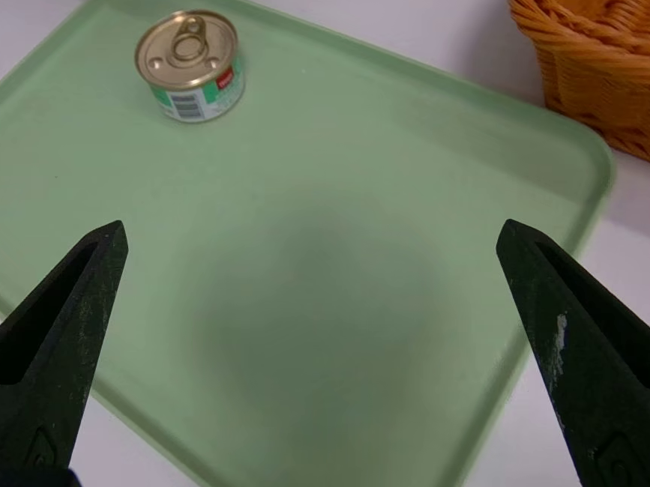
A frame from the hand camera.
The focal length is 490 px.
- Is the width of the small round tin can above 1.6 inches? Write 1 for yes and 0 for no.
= 1
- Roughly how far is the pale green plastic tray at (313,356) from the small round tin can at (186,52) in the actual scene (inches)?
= 7.9
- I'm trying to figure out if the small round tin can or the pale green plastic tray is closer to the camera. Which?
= pale green plastic tray
